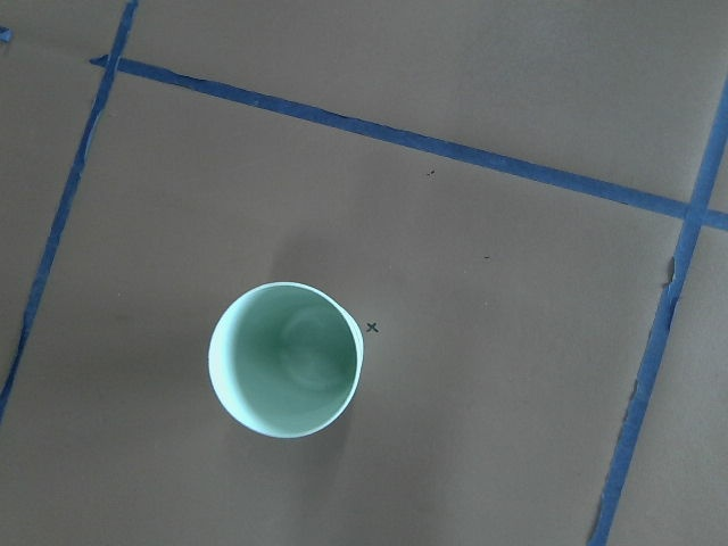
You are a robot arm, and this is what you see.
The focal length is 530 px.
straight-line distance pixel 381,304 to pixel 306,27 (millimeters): 194
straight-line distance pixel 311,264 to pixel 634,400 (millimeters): 214
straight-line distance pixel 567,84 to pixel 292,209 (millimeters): 191
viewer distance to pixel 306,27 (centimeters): 35.6
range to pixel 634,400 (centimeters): 31.2
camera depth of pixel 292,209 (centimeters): 35.0
